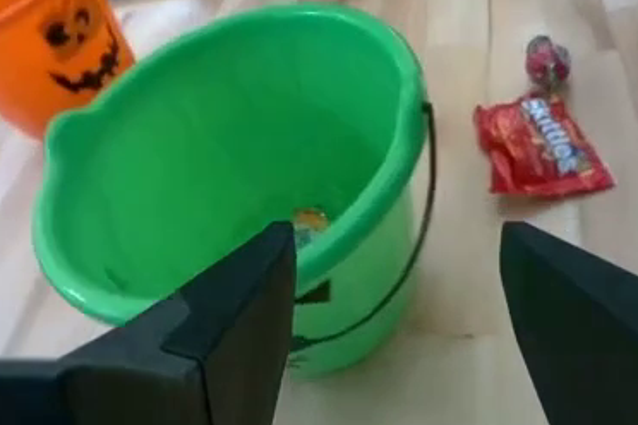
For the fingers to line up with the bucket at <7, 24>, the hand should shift 245 mm left.
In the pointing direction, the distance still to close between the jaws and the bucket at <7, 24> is 285 mm.
